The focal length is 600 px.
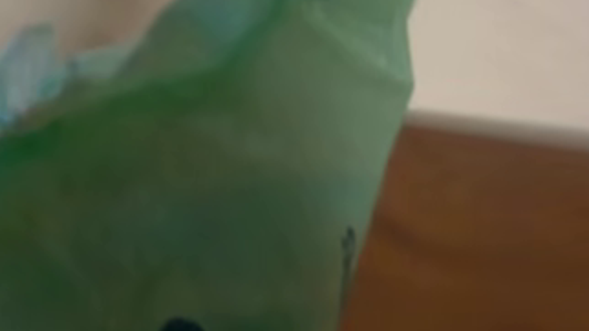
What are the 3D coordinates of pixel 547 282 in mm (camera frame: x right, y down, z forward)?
(176, 84, 462)

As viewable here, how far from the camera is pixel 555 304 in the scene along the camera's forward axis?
459 mm

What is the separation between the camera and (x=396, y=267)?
393mm

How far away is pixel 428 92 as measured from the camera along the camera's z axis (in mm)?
393

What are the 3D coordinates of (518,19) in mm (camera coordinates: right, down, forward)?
(106, -71, 315)

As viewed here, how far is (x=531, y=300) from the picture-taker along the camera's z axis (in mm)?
448

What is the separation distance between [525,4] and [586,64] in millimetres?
95

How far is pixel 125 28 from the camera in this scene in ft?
0.880

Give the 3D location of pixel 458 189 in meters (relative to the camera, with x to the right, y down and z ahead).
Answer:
(0.110, 0.017, 0.441)

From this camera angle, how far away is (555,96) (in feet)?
1.360

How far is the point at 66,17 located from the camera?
0.256m

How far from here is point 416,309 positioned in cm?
39.2

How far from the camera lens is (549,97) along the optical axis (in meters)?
0.417

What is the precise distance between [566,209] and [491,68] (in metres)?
0.183

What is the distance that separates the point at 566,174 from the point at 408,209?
168 mm
